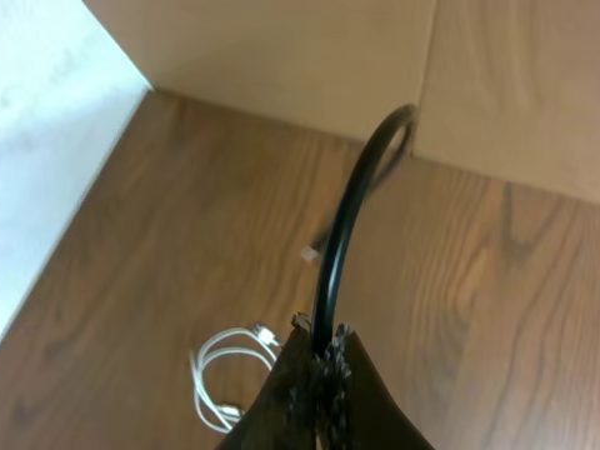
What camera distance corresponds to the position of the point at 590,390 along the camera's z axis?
0.399 m

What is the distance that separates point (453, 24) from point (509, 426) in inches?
15.21

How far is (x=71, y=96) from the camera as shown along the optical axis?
1.715 ft

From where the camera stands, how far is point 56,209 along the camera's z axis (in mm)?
549

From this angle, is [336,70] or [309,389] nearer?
[309,389]

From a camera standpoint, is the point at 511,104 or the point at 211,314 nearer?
the point at 511,104

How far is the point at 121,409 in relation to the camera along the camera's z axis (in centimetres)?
47.4

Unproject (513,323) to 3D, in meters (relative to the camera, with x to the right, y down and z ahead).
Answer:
(0.234, 0.107, 0.432)

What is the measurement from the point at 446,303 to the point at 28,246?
521 millimetres

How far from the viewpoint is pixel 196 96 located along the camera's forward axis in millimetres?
595

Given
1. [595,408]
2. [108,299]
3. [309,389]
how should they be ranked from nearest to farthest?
[309,389] < [595,408] < [108,299]

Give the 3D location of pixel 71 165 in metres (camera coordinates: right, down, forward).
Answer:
(-0.304, -0.080, 0.552)

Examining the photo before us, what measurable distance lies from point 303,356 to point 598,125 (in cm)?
40.1

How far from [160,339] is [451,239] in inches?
14.50

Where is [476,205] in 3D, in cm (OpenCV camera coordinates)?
(21.5, -2.4, 48.2)

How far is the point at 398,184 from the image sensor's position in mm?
507

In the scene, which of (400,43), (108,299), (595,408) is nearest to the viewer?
(400,43)

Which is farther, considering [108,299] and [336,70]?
[108,299]

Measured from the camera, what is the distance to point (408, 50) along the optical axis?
0.358 meters

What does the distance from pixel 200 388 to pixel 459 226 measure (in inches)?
13.96

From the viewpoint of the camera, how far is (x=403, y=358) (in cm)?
44.0

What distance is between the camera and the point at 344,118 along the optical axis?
1.634 ft

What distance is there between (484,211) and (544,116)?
0.141 m
